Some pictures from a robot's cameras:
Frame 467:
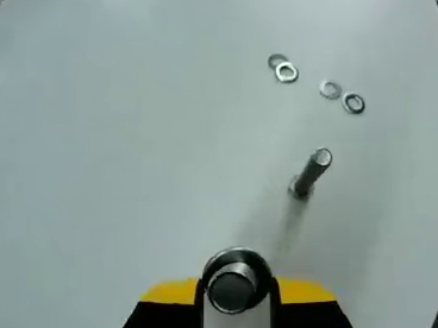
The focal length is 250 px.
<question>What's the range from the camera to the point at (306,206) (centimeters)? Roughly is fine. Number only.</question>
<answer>16</answer>
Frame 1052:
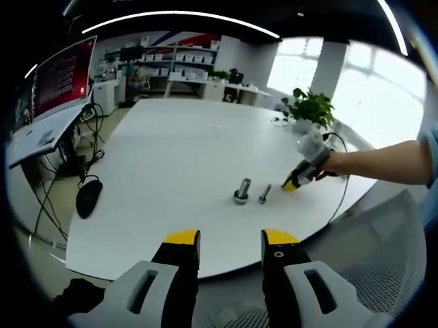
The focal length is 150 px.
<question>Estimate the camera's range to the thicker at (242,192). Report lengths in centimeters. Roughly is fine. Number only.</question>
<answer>34</answer>
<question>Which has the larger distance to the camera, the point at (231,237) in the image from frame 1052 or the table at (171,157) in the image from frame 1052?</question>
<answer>table at (171,157) in the image from frame 1052</answer>
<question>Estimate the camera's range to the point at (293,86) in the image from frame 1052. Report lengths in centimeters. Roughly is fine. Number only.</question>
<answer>316</answer>
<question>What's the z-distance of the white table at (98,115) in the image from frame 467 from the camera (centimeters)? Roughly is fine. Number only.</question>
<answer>21</answer>
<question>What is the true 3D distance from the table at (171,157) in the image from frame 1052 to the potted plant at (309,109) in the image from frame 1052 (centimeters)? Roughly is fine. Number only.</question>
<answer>93</answer>
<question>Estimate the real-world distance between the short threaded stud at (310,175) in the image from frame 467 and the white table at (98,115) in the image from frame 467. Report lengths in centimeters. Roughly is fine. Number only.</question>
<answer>19</answer>
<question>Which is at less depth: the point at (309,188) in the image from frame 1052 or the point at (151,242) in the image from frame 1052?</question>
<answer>point at (151,242) in the image from frame 1052</answer>
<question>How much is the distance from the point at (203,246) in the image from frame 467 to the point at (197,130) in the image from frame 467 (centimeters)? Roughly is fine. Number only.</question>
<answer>9</answer>
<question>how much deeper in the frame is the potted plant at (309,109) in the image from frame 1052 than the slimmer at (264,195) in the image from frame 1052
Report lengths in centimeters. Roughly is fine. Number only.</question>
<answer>49</answer>
